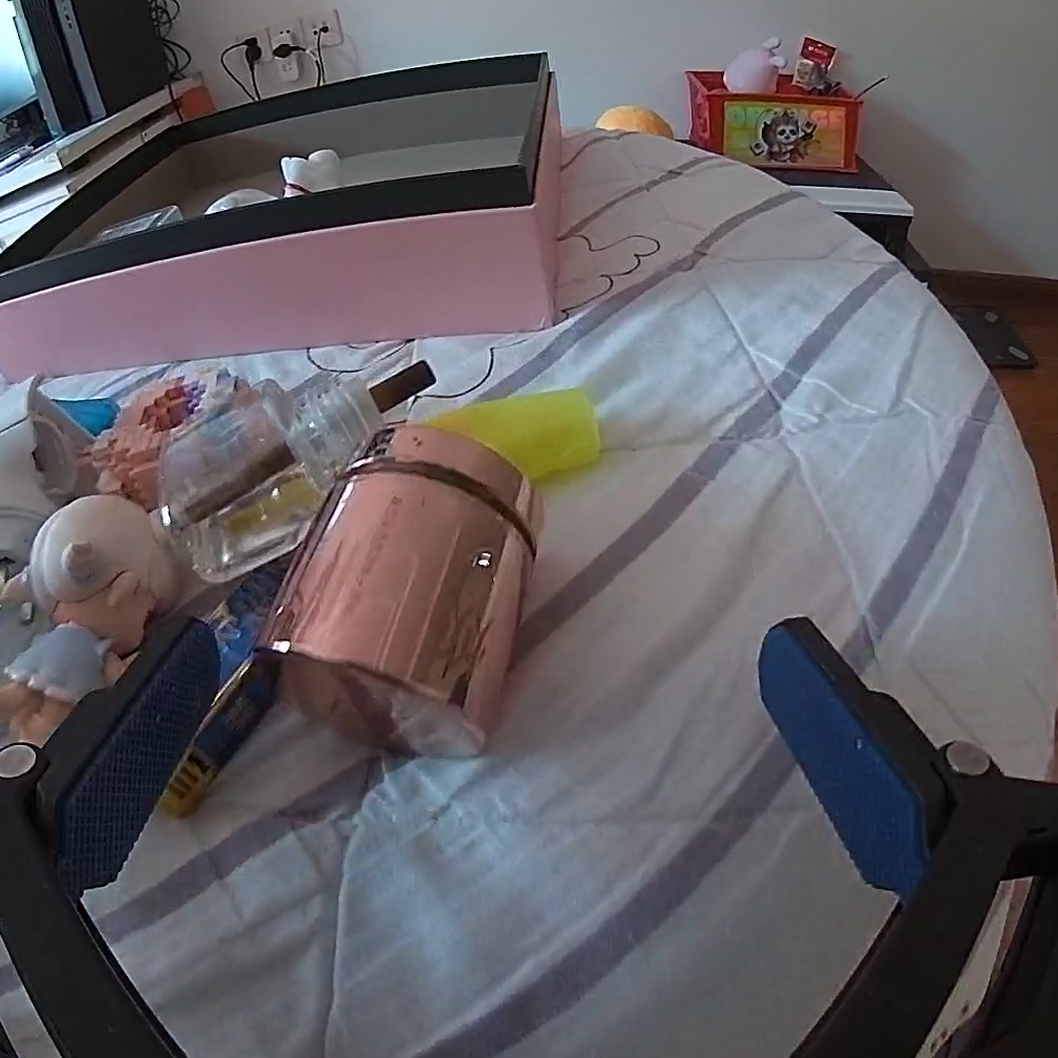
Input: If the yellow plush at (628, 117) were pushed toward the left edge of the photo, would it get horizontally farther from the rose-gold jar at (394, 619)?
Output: no
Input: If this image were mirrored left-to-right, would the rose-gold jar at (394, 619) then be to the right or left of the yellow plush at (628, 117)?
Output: right
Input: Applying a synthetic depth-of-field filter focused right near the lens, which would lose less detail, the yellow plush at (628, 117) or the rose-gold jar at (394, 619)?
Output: the rose-gold jar
